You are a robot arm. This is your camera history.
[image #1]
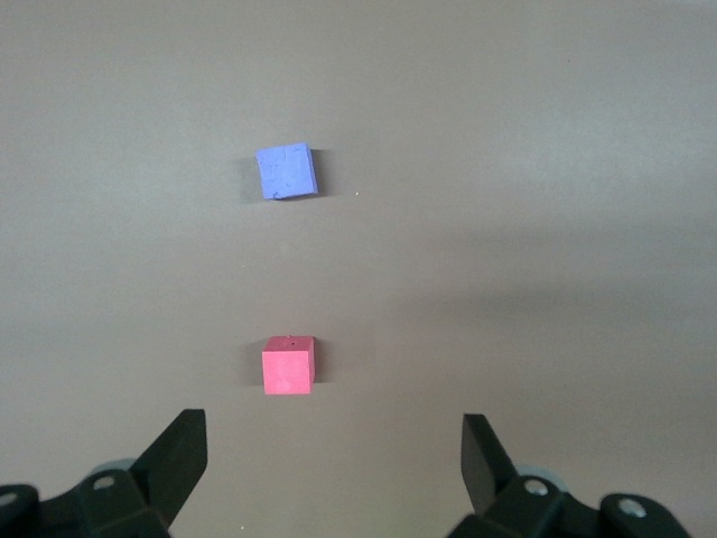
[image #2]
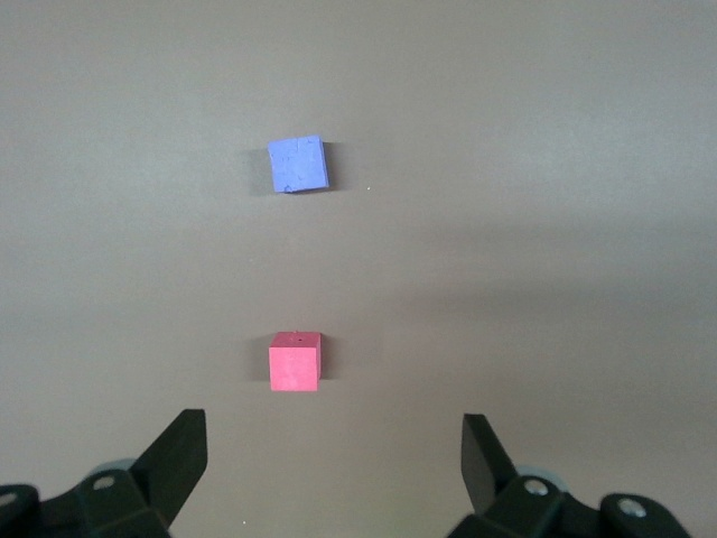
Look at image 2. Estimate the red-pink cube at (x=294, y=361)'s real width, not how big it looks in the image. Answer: 6.7 centimeters
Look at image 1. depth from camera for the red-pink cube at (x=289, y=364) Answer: 55.9 centimeters
